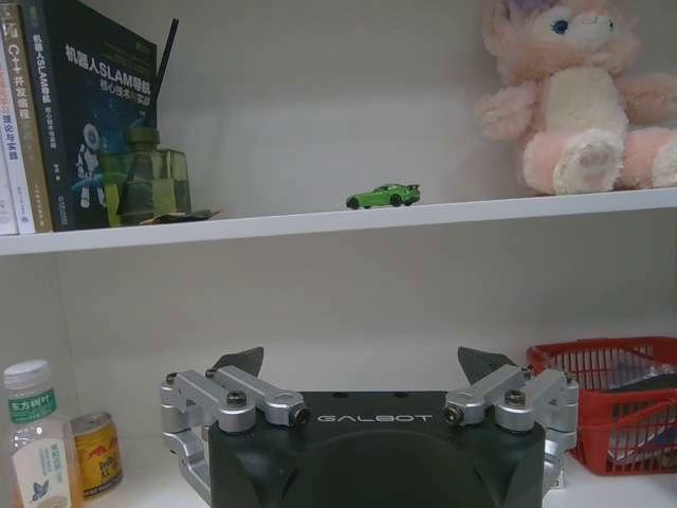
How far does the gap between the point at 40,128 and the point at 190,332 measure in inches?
13.65

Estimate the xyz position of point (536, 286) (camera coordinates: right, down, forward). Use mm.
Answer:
(307, 45, 641)

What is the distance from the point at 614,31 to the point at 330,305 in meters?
0.51

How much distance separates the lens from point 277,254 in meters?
0.64

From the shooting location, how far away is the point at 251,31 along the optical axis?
1.978 feet

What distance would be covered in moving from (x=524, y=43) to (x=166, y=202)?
48.1 centimetres

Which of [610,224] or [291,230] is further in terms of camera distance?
[610,224]

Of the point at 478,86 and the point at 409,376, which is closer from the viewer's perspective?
the point at 478,86

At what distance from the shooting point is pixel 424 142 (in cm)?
61.6

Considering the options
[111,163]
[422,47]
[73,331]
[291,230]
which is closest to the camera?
[291,230]

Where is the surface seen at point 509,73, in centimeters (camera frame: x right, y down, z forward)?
(22.0, -23.6, 53.2)

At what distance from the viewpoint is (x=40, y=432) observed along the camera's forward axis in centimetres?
44.5

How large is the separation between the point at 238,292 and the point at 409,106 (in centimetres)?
38.2

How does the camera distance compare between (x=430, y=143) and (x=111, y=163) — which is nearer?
(x=111, y=163)

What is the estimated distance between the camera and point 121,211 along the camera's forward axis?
51.3 cm

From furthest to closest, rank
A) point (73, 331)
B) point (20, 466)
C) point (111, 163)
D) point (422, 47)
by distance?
point (73, 331) > point (422, 47) > point (111, 163) > point (20, 466)

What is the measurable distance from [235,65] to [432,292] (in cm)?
45.0

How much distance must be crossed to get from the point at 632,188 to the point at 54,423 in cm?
69.8

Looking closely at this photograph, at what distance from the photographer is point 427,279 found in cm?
64.2

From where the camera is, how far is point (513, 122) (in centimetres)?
48.9

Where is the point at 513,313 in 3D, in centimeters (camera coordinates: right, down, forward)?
(27.3, 8.8, 64.6)

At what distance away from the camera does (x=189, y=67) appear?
61.0 centimetres

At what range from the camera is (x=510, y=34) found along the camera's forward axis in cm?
52.2
